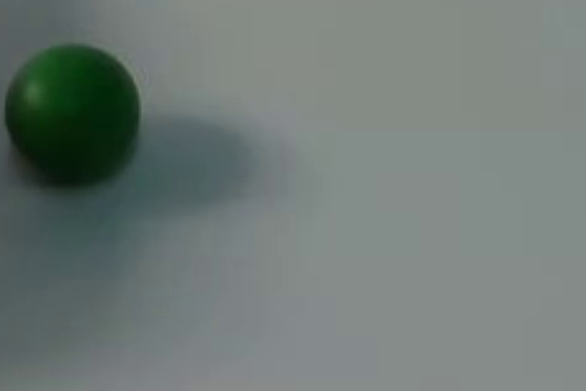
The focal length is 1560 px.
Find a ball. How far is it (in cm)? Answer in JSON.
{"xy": [73, 111], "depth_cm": 50.6}
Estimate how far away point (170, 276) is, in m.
0.502
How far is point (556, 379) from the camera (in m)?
0.471
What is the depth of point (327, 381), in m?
0.473
